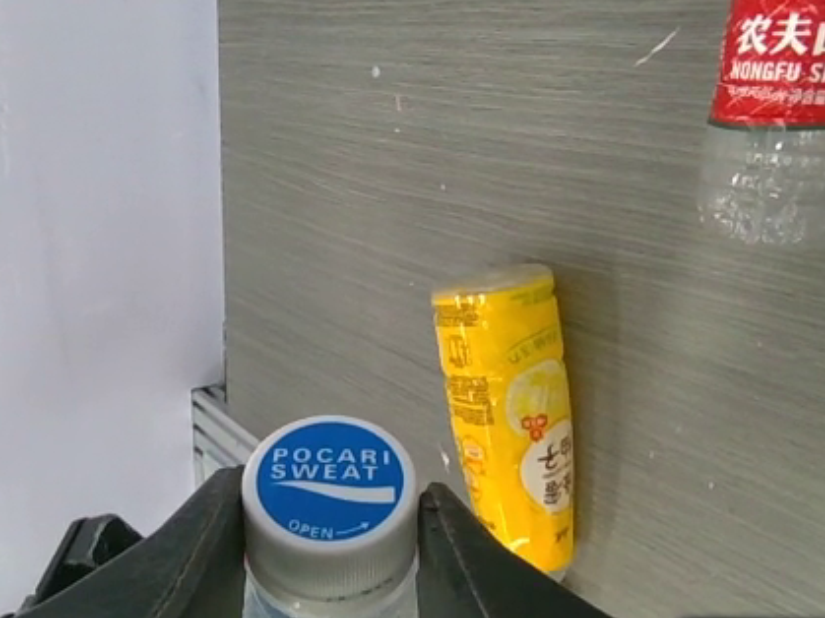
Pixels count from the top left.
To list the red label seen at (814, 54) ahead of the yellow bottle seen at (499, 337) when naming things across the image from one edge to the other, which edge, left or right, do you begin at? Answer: right
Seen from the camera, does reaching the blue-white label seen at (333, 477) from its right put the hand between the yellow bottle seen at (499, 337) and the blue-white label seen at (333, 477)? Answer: yes
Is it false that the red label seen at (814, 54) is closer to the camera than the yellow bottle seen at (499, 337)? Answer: no
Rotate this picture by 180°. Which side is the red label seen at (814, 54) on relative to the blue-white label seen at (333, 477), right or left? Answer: left
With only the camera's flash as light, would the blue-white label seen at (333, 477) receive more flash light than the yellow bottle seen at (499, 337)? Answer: yes
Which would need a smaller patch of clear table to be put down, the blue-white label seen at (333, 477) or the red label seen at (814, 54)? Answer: the blue-white label
